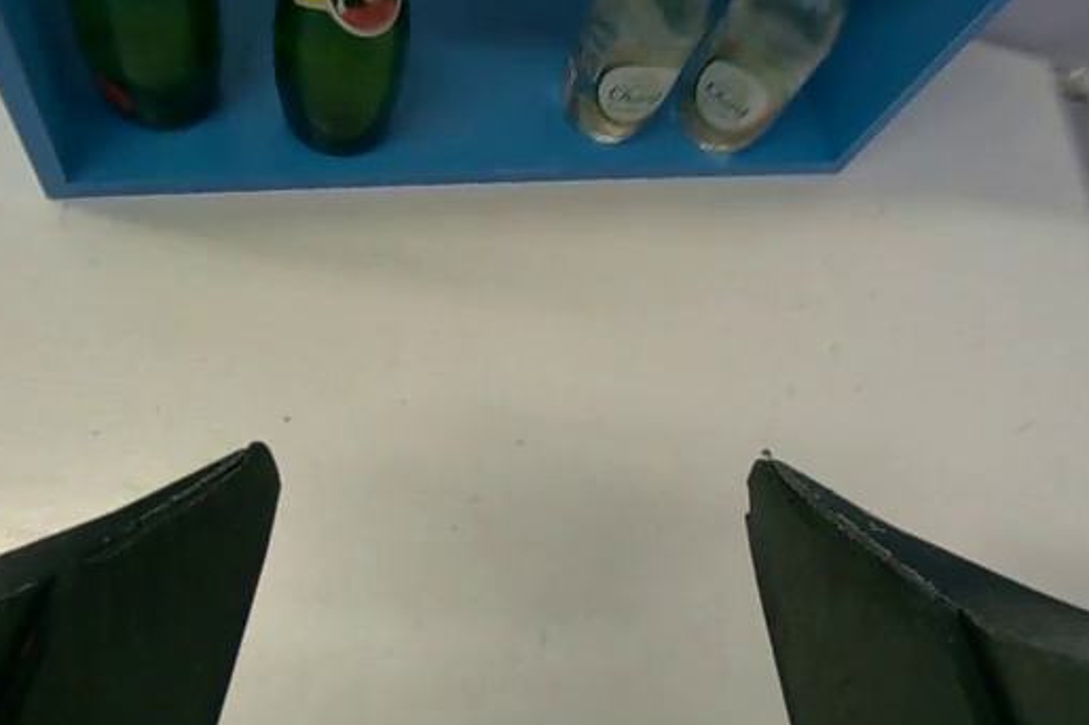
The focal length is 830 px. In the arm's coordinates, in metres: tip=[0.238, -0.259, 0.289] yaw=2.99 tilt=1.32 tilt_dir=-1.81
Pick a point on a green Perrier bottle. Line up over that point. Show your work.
Green Perrier bottle: pixel (341, 22)
Spot straight below the gripper: (340, 641)
Error right in the image ≈ -0.043 m
Error up in the image ≈ 0.261 m
Image right, in the arm's axes = (cos(yaw), sin(yaw)) = (cos(2.99), sin(2.99)) = (-0.989, 0.151)
Image up, in the arm's axes = (-sin(yaw), cos(yaw)) = (-0.151, -0.989)
Move = error right · image right + error up · image up = -0.043 · (-0.989, 0.151) + 0.261 · (-0.151, -0.989) = (0.003, -0.265) m
New position = tip + move = (0.238, -0.259) + (0.003, -0.265) = (0.241, -0.524) m
Length of the move = √(0.003² + (-0.265)²) = 0.265 m
Lined up to begin with (within 0.02 m)? 0.265 ≥ 0.02, so no
